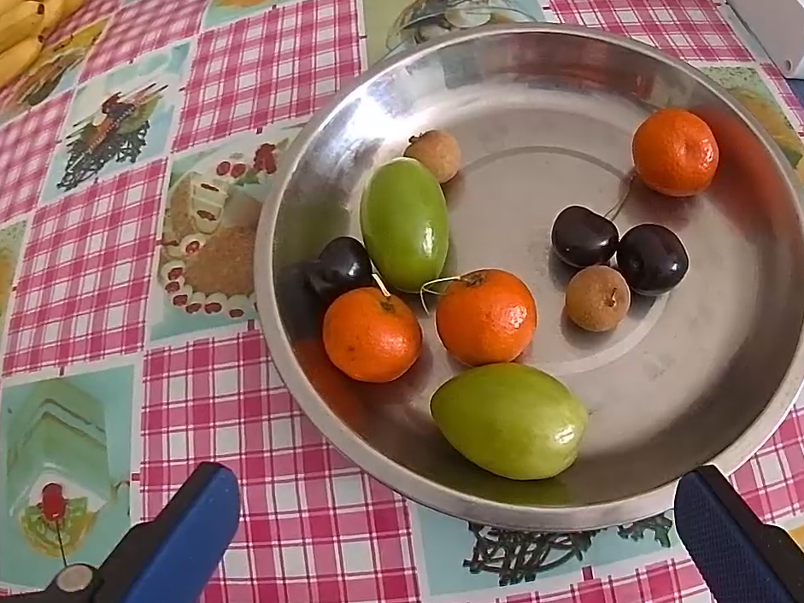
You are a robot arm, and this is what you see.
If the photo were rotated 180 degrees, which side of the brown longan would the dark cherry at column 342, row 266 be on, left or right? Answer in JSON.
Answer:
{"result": "right"}
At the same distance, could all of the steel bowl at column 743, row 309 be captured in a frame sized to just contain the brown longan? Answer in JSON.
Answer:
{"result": "no"}
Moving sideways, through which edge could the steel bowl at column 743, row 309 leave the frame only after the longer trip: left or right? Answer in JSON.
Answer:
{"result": "left"}
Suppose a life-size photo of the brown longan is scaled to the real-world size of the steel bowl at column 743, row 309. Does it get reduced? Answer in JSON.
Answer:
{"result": "no"}
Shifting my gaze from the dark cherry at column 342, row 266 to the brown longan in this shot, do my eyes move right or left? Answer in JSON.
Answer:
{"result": "right"}
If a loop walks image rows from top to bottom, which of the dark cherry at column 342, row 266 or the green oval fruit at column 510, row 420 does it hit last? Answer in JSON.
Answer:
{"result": "the green oval fruit"}
